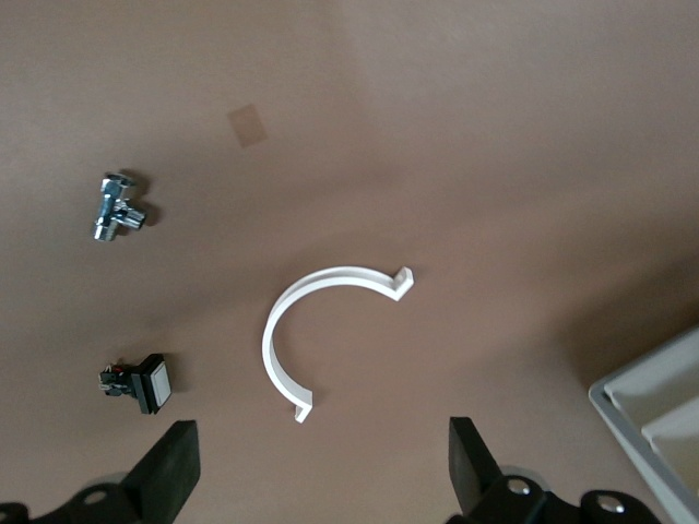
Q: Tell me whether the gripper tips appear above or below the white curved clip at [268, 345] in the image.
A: below
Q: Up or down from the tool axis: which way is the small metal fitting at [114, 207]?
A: up
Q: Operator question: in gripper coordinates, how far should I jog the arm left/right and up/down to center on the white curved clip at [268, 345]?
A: 7.2 cm left, then 3.5 cm down
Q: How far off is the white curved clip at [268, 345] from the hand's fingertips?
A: approx. 25.5 cm
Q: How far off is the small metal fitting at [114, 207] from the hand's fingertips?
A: approx. 28.6 cm
